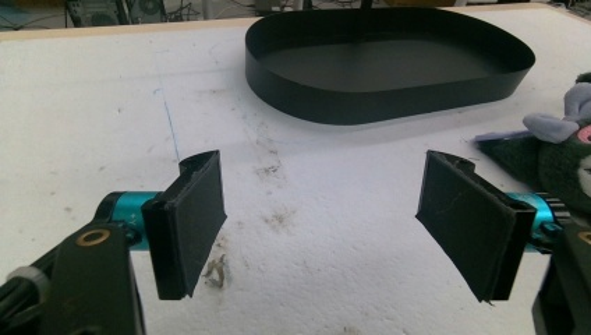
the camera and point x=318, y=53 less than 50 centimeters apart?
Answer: Yes.
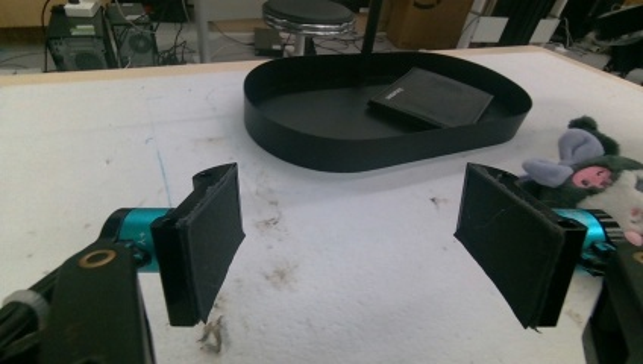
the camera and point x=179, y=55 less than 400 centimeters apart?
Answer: Yes.
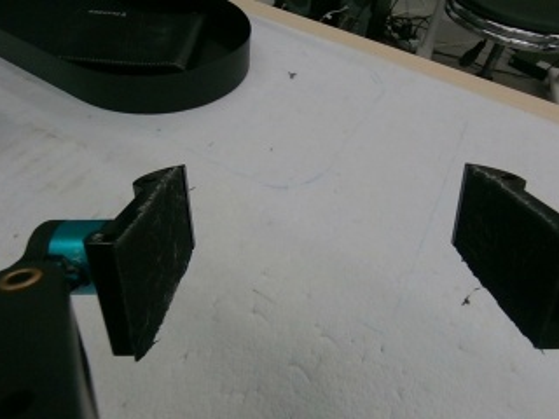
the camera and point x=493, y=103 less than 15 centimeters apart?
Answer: No.
